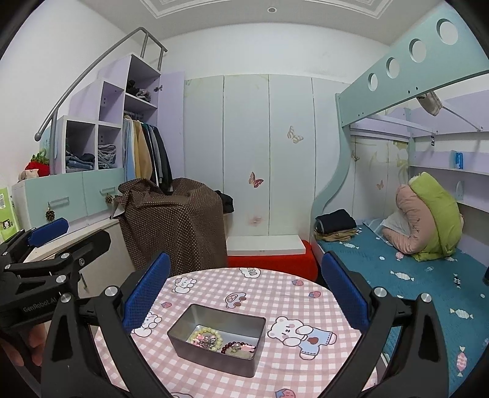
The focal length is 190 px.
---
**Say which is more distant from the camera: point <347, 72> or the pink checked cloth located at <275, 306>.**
Point <347, 72>.

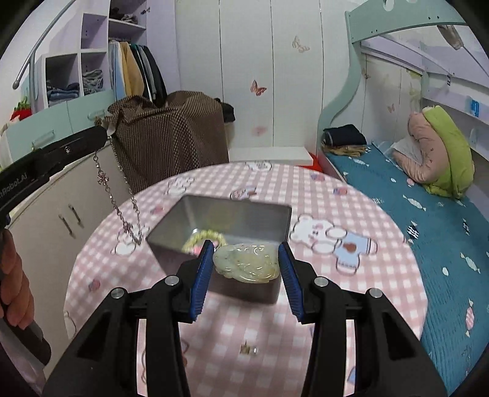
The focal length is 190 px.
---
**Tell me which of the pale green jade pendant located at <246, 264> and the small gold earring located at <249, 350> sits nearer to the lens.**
The pale green jade pendant.

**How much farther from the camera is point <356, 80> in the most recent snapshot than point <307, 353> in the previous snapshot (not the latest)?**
2.8 feet.

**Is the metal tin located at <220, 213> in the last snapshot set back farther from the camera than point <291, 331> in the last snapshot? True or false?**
True.

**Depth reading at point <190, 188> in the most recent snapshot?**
1.3 feet.

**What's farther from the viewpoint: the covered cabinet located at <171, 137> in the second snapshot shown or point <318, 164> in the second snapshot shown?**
Point <318, 164> in the second snapshot shown.

